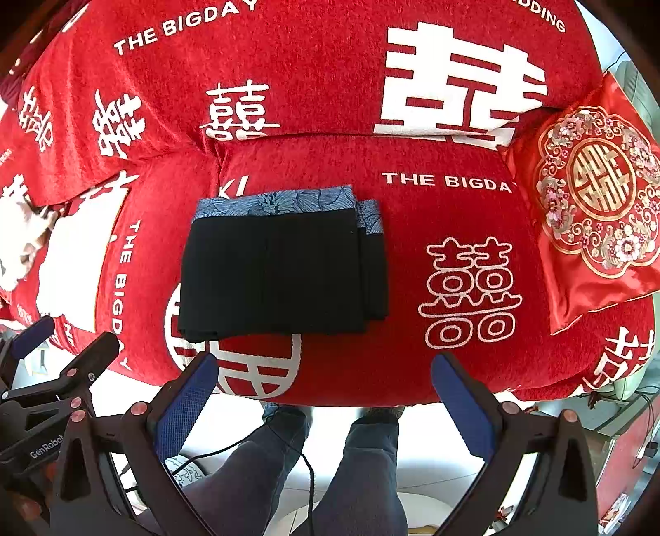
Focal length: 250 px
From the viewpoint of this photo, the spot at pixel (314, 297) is 11.8 in away.
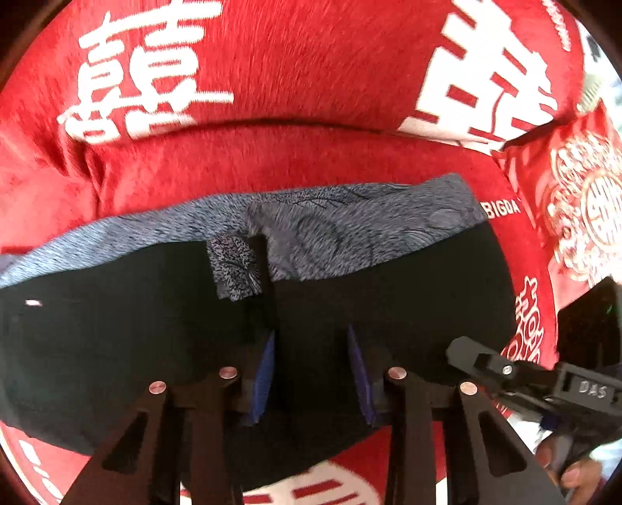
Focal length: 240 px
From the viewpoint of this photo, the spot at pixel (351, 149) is 9.1 in away.
